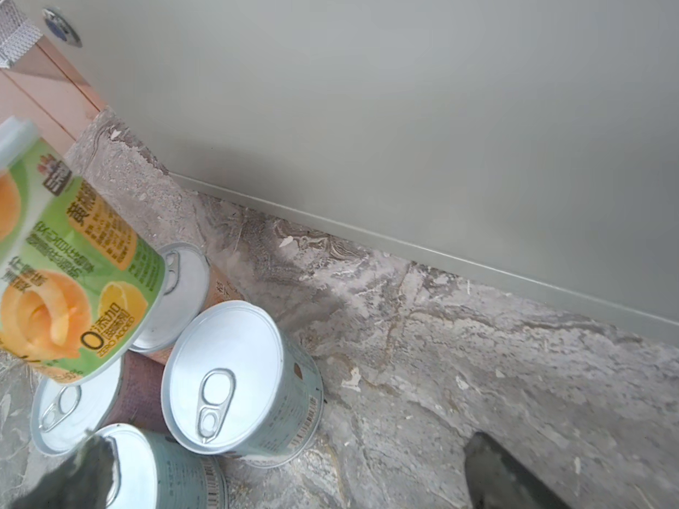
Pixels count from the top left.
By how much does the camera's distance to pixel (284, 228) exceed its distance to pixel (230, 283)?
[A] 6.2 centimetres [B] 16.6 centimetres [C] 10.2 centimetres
A
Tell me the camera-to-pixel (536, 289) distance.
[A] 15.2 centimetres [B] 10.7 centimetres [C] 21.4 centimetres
C
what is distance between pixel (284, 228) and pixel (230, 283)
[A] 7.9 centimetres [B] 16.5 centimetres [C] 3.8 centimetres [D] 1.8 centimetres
A
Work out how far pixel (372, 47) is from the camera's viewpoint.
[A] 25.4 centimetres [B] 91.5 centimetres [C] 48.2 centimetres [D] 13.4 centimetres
D
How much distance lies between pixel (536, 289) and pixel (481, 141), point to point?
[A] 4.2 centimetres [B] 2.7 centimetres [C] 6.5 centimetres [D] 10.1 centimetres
D
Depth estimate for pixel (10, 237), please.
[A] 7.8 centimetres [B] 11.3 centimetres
B
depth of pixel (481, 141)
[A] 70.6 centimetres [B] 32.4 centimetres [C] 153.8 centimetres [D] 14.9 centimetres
D
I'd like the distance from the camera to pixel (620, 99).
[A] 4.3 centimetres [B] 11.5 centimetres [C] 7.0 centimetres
B
